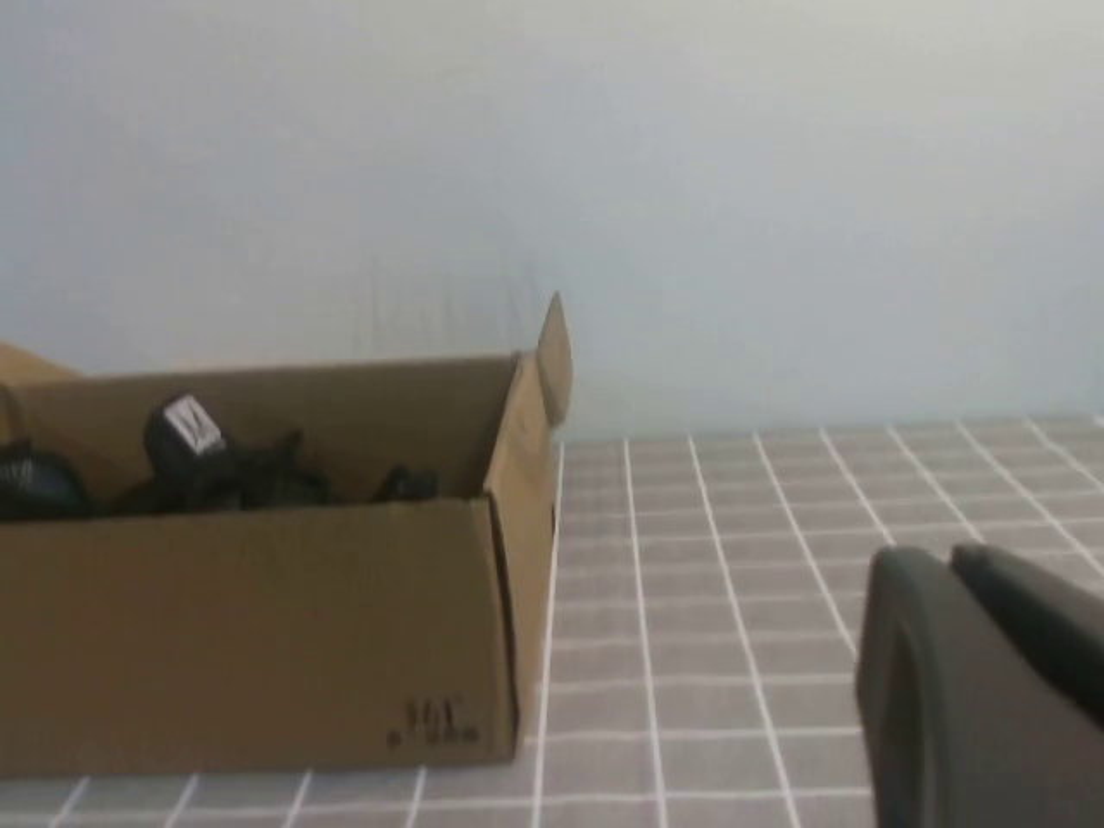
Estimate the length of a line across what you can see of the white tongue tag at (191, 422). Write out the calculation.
Actual span ≈ 3.1 cm
Opposite edges: (174, 401), (214, 449)
Apparent span = sqrt((214 - 174)^2 + (449 - 401)^2) = 62 px
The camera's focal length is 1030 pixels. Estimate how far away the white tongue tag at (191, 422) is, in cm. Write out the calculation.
Depth = focal length * actual span / apparent span = 1030 * 3.1 / 62 = 51.5 cm
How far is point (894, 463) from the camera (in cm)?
70.5
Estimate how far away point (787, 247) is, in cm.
73.6
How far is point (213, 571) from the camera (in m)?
0.398
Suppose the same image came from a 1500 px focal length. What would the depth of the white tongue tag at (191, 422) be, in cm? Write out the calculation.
Depth = focal length * actual span / apparent span = 1500 * 3.1 / 62 = 75.0 cm
